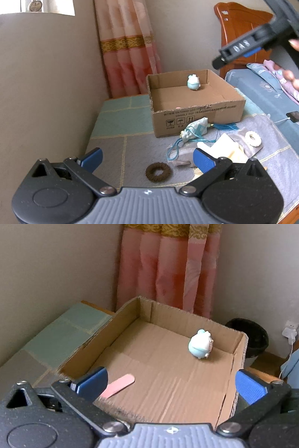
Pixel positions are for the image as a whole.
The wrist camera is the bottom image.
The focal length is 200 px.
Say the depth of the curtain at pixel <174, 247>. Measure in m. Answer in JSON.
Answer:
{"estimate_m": 0.611}
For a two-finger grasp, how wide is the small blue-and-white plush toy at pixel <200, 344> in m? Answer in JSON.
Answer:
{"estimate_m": 0.046}
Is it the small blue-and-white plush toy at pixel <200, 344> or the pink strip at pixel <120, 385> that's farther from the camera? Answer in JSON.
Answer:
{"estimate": "small blue-and-white plush toy"}
